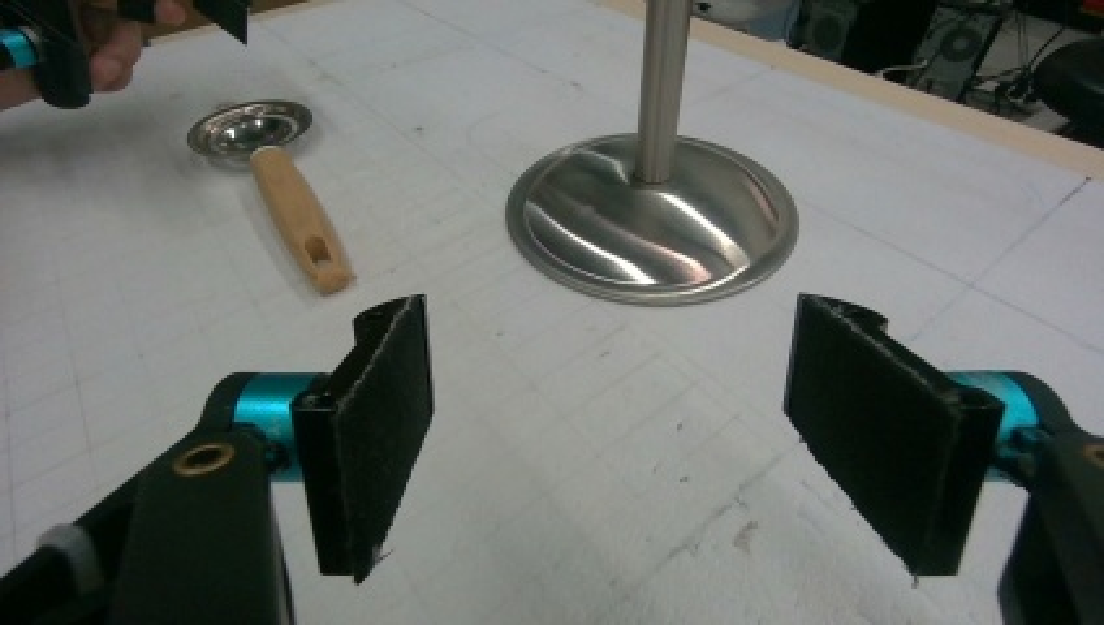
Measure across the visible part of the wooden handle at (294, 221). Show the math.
Physical size ≈ 2.2 cm
Endpoints: (279, 229), (321, 208)
Size in pixels = sqrt((321 - 279)^2 + (229 - 208)^2) = 47 px
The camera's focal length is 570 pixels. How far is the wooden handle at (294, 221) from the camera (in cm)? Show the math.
Depth = focal length * physical size / size in pixels = 570 * 2.2 / 47 = 26.7 cm
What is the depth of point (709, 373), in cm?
21.5
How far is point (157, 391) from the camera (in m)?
0.221
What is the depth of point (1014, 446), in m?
0.068
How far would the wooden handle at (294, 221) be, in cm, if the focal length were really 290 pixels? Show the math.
Depth = focal length * physical size / size in pixels = 290 * 2.2 / 47 = 13.6 cm
